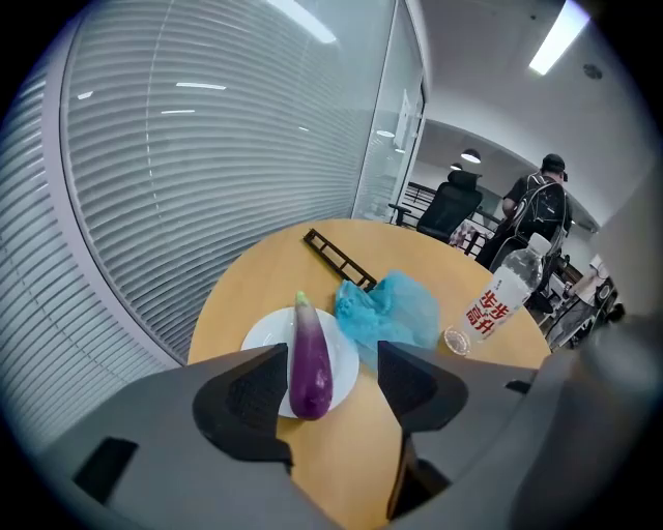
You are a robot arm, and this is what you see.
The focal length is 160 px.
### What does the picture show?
A gripper is over a round wooden table holding an eggplant on a white plate, a crumpled blue plastic bag, a black slotted strip and a clear bottle with red writing, with a person in the office behind.

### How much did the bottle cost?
The photo can't show what the bottle cost, so I can't tell.

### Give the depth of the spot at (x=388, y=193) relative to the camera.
164.4 centimeters

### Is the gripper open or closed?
It is open.

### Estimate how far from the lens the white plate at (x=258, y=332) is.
21.0 centimeters

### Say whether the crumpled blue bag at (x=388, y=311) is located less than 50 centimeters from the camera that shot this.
yes

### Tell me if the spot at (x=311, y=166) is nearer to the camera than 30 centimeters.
no

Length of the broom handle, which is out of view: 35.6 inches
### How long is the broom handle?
The broom handle is 35.6 inches long.

